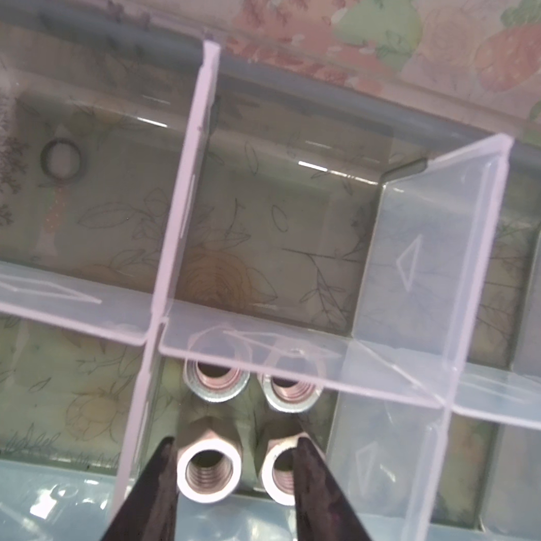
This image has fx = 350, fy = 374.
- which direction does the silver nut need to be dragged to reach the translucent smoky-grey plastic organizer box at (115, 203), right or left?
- left
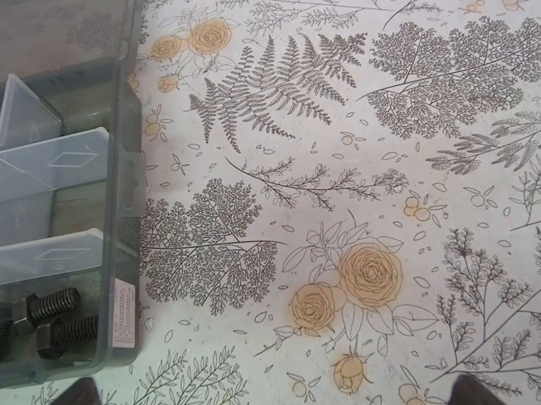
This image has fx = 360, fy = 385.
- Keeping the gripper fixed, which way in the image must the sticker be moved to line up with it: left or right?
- right
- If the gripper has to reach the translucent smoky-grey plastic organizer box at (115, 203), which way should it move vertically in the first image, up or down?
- up
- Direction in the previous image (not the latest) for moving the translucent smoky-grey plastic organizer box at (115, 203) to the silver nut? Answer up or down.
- down
